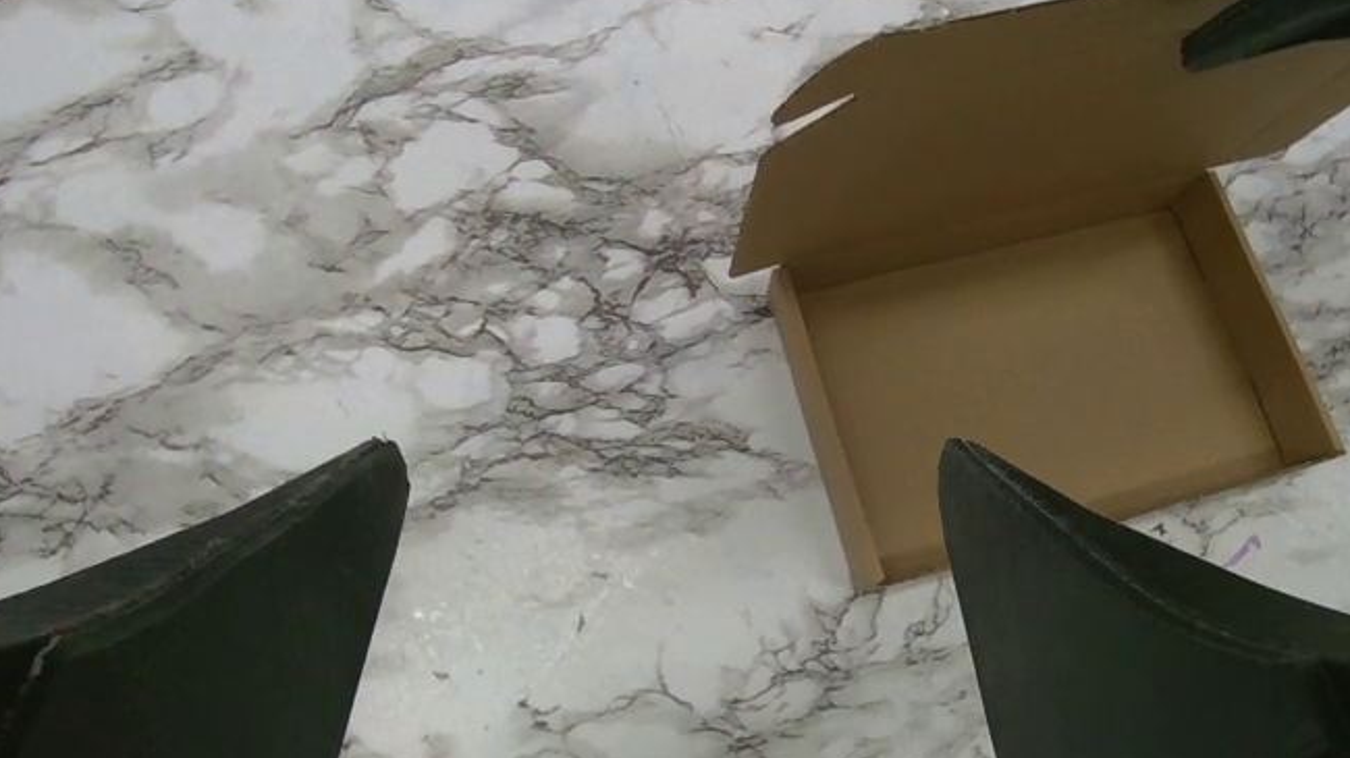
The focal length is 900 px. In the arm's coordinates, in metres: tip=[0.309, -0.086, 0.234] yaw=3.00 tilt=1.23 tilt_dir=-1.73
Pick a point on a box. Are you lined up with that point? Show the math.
Box: at (1024, 306)
Spot straight below the gripper: (666, 591)
Gap right in the picture ≈ 0.157 m
Gap up in the picture ≈ 0.120 m
Picture right, in the arm's axes = (cos(yaw), sin(yaw)) = (cos(3.00), sin(3.00)) = (-0.990, 0.141)
Picture up, in the arm's axes = (-sin(yaw), cos(yaw)) = (-0.141, -0.990)
Move = gap right * picture right + gap up * picture up = 0.157 * (-0.990, 0.141) + 0.120 * (-0.141, -0.990) = (-0.172, -0.097) m
Goal = tip + move = (0.309, -0.086) + (-0.172, -0.097) = (0.137, -0.183) m
Length of the move = sqrt((-0.172)^2 + (-0.097)^2) = 0.197 m
Lined up (within 0.02 m)? 0.197 >= 0.02, so no
